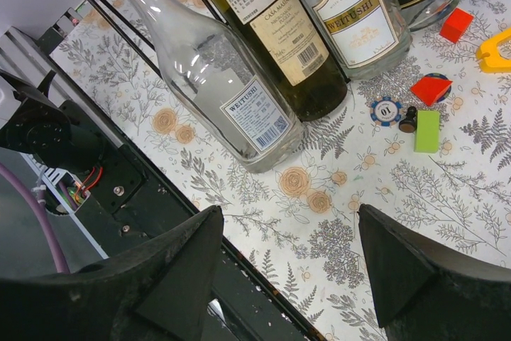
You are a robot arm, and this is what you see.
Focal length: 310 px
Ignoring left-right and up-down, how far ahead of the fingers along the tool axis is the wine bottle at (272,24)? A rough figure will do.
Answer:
9in
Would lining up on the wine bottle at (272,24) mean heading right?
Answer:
No
